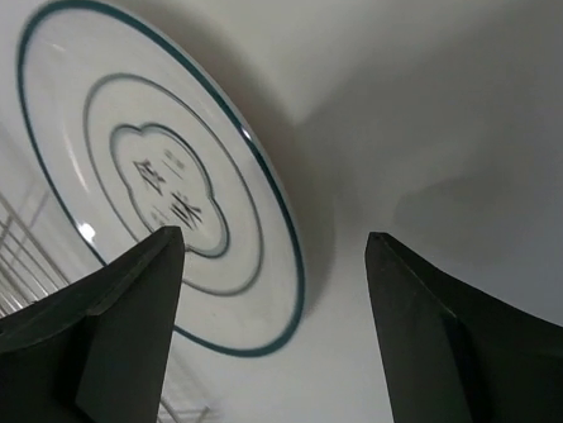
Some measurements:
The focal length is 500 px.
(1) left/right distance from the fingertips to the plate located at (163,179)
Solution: 0.052 m to the left, approximately.
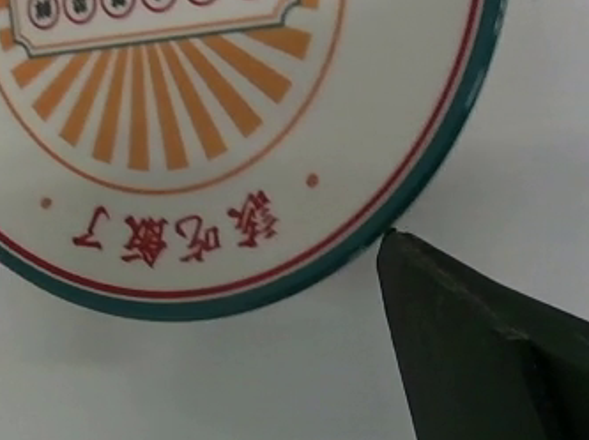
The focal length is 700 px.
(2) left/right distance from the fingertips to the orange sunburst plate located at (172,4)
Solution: 0.004 m to the left, approximately.
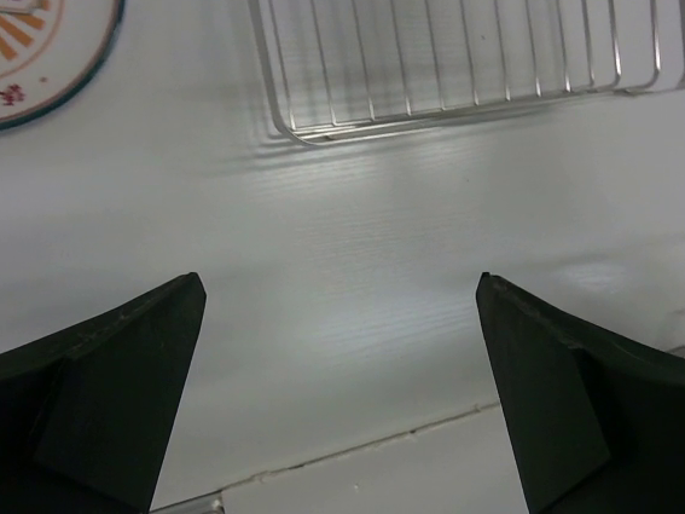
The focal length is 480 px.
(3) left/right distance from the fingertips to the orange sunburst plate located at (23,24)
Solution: 0.203 m to the left, approximately.
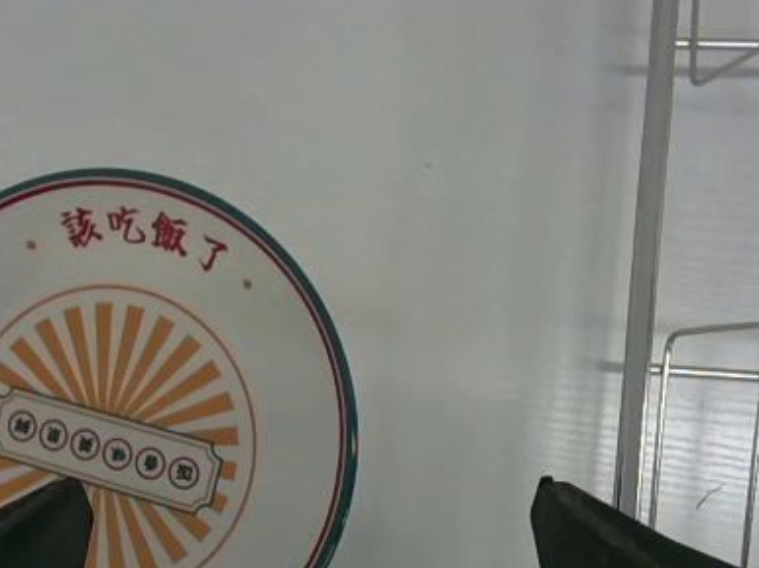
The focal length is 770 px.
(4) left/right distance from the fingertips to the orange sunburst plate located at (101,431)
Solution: 0.087 m to the left, approximately.
